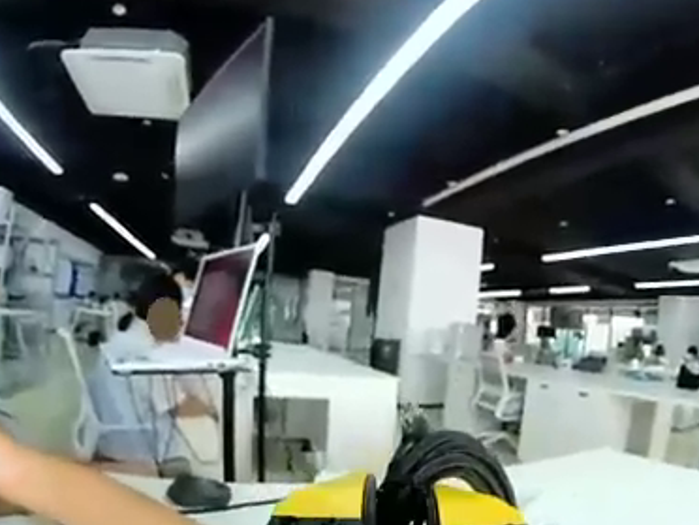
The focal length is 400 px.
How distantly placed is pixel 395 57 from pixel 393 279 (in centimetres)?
339.9

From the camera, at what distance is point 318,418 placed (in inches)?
82.60

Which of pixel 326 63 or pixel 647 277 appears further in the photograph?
pixel 647 277

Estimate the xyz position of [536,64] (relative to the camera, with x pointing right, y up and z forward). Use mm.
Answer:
(1214, 1398, 2265)

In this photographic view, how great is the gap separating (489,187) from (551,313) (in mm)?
2037

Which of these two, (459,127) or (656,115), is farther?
(459,127)

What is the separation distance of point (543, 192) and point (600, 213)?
0.79m

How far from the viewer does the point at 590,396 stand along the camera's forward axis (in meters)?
2.17

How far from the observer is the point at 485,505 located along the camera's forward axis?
8.2 centimetres

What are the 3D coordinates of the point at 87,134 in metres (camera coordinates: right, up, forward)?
(-2.907, 1.469, 3.517)

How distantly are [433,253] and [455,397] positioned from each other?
1.94m

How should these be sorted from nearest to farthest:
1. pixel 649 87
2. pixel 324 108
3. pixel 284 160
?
pixel 649 87, pixel 324 108, pixel 284 160

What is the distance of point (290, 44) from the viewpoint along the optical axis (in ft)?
8.20

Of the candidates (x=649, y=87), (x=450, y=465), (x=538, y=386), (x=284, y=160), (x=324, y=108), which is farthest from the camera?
(x=284, y=160)

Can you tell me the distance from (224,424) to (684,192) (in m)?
4.26

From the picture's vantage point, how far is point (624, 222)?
3.88 m

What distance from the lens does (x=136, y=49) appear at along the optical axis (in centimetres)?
202.4

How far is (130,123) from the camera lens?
335.6 cm

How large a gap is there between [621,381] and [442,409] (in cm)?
222.6

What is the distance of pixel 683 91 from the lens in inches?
68.95

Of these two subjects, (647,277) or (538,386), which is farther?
(647,277)

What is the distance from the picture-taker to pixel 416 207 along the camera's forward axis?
16.832ft

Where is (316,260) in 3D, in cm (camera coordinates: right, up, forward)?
(-47.8, 3.1, 576.4)
